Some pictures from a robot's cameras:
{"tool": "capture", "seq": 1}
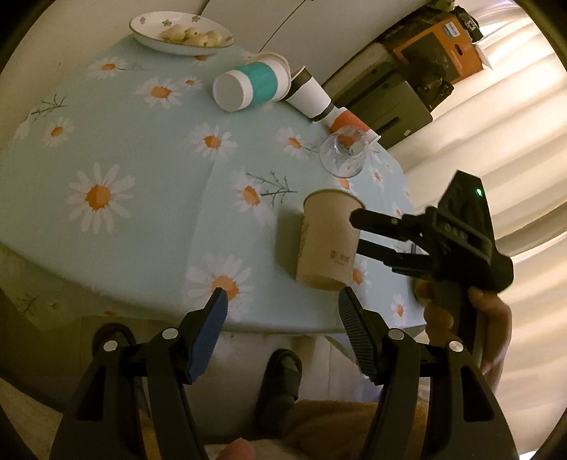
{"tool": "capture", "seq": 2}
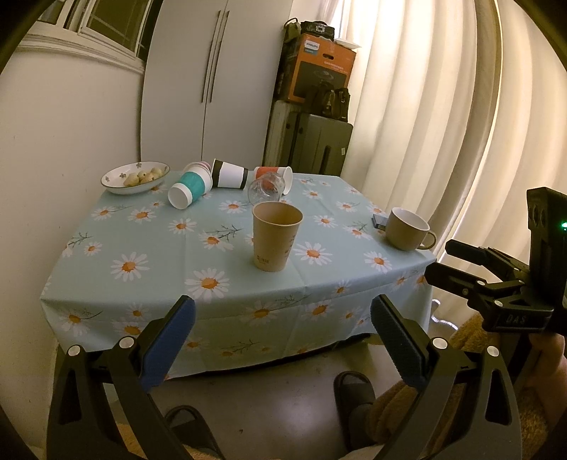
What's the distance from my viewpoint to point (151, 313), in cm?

around 23.6 centimeters

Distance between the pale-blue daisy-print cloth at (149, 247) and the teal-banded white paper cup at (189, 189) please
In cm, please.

around 15.4 centimeters

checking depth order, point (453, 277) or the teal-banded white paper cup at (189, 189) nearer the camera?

point (453, 277)

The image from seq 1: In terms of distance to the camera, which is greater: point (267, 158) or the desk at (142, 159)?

point (267, 158)

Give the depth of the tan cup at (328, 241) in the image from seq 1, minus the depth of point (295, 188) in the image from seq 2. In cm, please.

-43.4 centimeters

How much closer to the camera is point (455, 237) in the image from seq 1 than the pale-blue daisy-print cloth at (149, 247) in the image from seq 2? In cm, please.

18.3 centimeters

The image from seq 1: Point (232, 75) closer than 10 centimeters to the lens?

no

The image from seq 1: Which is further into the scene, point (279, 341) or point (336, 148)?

point (279, 341)

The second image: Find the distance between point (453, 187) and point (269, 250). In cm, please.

around 86.7 centimeters

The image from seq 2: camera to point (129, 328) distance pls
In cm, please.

around 23.3 centimeters

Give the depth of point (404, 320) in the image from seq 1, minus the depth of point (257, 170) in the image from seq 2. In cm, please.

-23.0 centimeters

